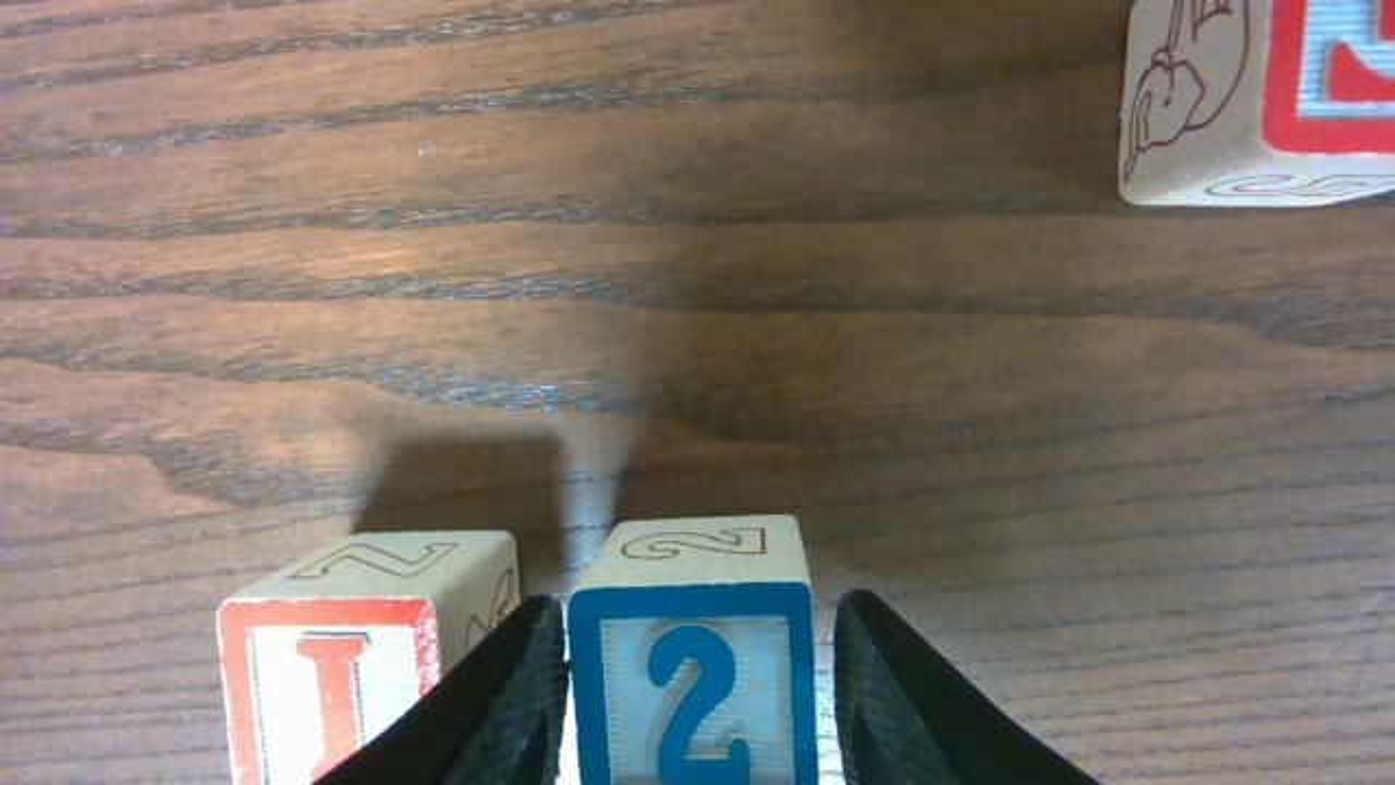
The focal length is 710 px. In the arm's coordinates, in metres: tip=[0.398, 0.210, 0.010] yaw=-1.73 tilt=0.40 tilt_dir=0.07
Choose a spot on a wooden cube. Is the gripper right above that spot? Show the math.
Wooden cube: at (1256, 75)
Spot straight below the gripper: (689, 648)
Offset right in the image ≈ 0.062 m
Offset up in the image ≈ 0.070 m
Image right, in the arm's axes = (cos(yaw), sin(yaw)) = (cos(-1.73), sin(-1.73)) = (-0.159, -0.987)
Image up, in the arm's axes = (-sin(yaw), cos(yaw)) = (0.987, -0.159)
Move = offset right · image right + offset up · image up = 0.062 · (-0.159, -0.987) + 0.070 · (0.987, -0.159) = (0.059, -0.072) m
Target = tip + move = (0.398, 0.210) + (0.059, -0.072) = (0.457, 0.138) m
Length of the move = √(0.059² + (-0.072)²) = 0.093 m
Lined up (within 0.02 m)? 0.093 ≥ 0.02, so no
